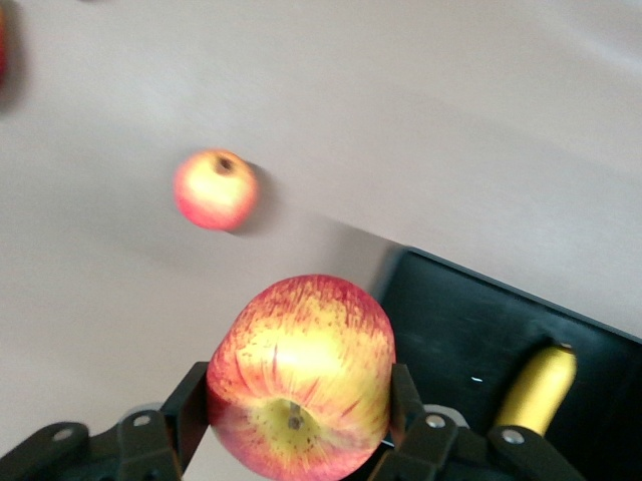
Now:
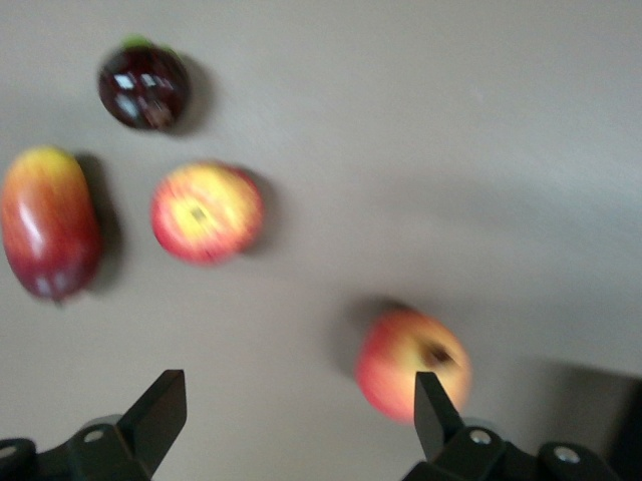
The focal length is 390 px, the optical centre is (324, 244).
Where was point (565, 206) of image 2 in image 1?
[350, 100]
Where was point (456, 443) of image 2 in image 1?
on the gripper
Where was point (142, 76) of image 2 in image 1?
out of view
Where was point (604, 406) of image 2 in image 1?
[367, 262]
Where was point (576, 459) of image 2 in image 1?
on the gripper
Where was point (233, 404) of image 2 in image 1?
[90, 225]
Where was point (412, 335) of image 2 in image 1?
[212, 153]
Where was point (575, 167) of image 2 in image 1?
[359, 72]
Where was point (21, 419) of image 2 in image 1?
out of view
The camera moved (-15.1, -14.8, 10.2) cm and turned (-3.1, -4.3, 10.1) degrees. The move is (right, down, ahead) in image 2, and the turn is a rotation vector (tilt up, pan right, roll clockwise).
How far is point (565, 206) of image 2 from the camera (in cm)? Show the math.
In image 1: (350, 100)
Lens distortion: small
Corrected for the turn = (350, 100) rotated by (3.1, 4.3, -10.1) degrees = (352, 70)
Disparity in x = 352 − 565 = -213 px
Pixels from centre = 352 − 324 = 28 px
Depth = (focal length × move right − pixels from centre × move ahead) ÷ disparity = (390 × (-15.1) − 28 × 10.2) ÷ (-213) = (-5889 − 285.6) ÷ (-213) = -6174.6 ÷ (-213) = 29.0 cm
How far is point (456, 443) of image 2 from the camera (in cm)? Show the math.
In image 1: it moves with the camera, so can't triangulate
Depth by eye ≈ 10.4 cm
